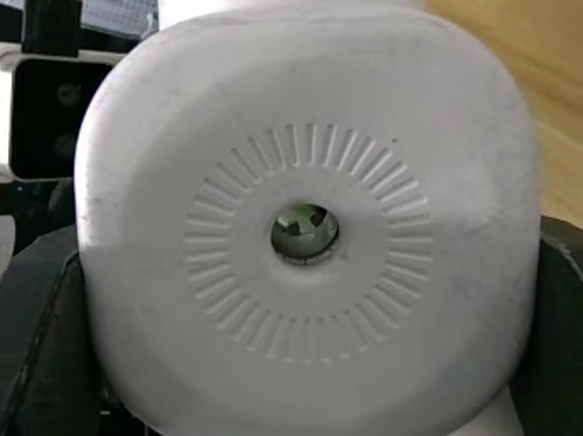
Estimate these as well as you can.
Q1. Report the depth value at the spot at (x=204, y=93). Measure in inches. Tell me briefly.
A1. It's roughly 2.8 inches from the lens.

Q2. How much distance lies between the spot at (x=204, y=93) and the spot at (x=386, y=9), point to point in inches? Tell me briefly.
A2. About 0.9 inches apart.

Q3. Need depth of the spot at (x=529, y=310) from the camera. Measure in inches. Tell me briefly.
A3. Estimated at 3.3 inches.

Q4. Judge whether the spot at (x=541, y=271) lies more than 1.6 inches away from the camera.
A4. yes

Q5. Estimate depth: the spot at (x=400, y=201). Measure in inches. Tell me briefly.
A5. Close to 3.1 inches.

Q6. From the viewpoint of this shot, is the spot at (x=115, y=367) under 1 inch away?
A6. no

